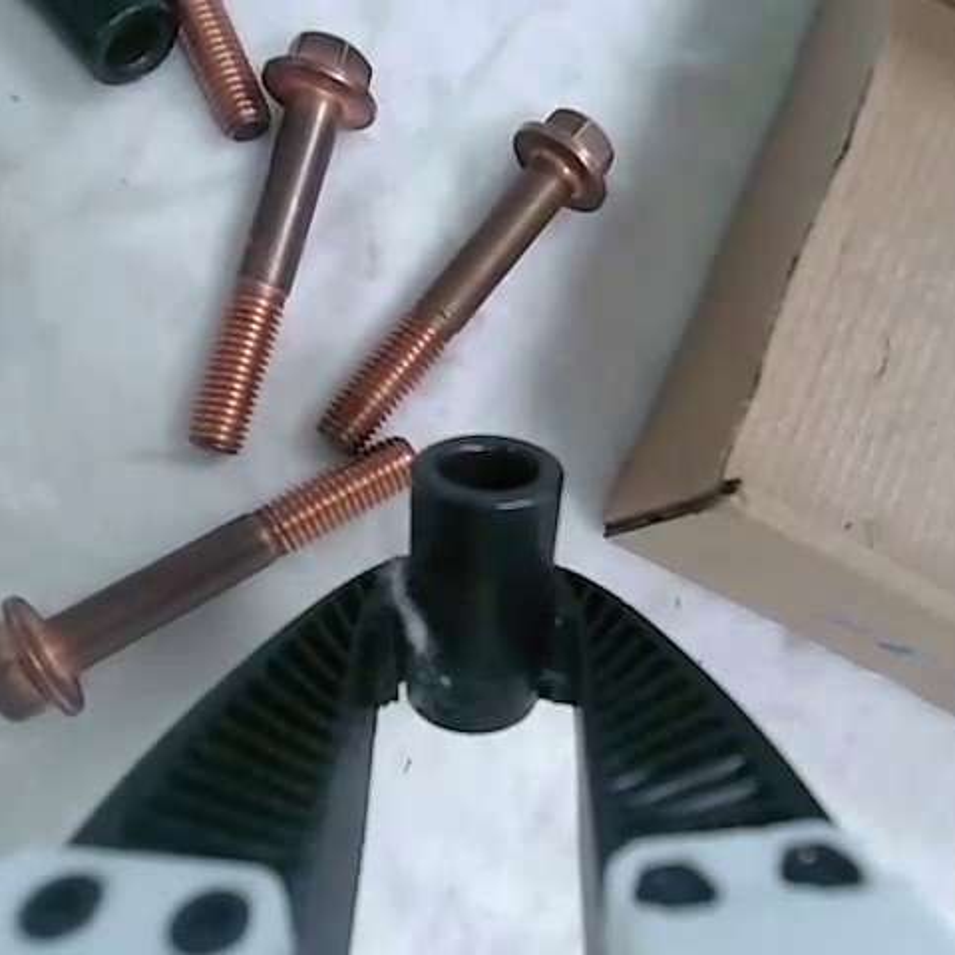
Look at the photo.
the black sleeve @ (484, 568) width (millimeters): 22
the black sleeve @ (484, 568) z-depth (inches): 5
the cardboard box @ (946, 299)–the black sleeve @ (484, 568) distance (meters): 0.16
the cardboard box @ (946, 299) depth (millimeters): 217
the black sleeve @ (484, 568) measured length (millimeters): 43
